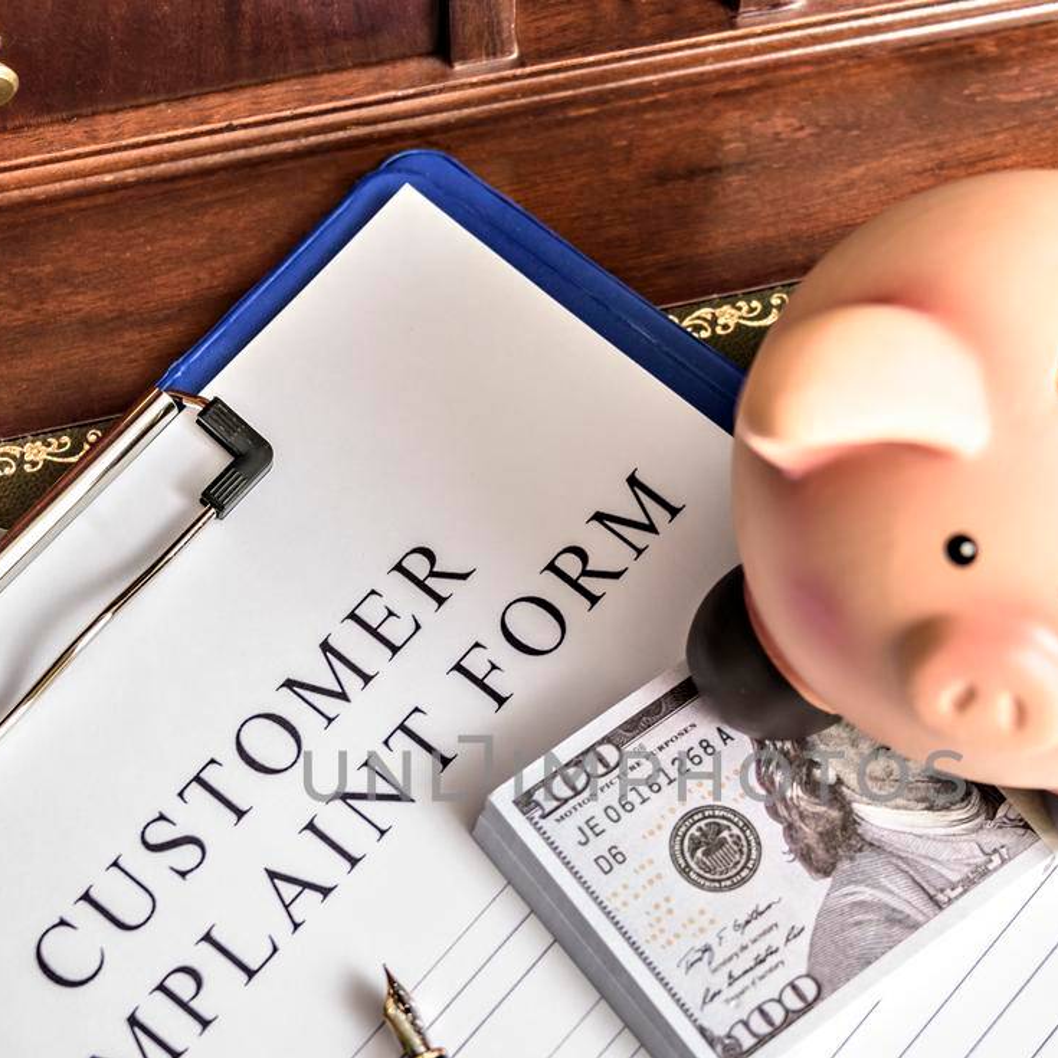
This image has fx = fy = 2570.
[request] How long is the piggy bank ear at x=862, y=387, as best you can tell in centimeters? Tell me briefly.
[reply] It measures roughly 3.3 cm.
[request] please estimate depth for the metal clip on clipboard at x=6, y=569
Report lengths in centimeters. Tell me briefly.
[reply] Around 46.7 cm.
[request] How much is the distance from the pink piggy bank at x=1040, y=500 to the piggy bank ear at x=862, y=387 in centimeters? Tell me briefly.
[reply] It comes to 3.0 cm.
